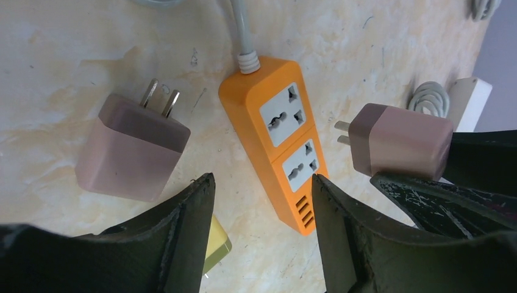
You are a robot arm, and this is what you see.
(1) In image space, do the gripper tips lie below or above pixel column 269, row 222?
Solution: above
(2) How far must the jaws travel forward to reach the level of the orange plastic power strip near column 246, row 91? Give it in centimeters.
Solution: around 4 centimeters
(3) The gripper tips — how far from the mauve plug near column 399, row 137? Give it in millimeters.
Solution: around 74 millimeters
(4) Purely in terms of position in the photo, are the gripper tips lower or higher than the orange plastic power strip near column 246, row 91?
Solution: lower
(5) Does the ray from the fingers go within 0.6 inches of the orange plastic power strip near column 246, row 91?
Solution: no
